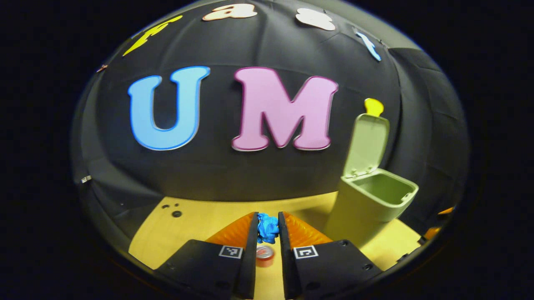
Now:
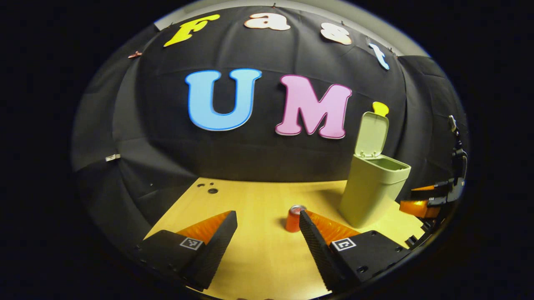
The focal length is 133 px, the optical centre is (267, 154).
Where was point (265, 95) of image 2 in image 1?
[217, 98]
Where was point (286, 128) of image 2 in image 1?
[247, 141]
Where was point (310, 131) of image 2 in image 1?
[281, 144]
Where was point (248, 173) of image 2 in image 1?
[212, 195]
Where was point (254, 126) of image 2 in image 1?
[207, 141]
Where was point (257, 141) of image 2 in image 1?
[212, 159]
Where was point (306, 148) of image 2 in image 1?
[278, 164]
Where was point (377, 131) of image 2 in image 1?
[375, 139]
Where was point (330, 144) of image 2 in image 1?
[310, 156]
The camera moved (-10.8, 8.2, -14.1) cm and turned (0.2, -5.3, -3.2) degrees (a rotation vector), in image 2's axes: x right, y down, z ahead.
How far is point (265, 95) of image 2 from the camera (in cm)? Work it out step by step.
Same point in image 1: (217, 98)
Lens distortion: too large to triangulate
Estimated depth ≈ 51.9 cm
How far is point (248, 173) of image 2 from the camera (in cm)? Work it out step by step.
Same point in image 1: (212, 195)
Lens distortion: too large to triangulate
Estimated depth ≈ 69.3 cm
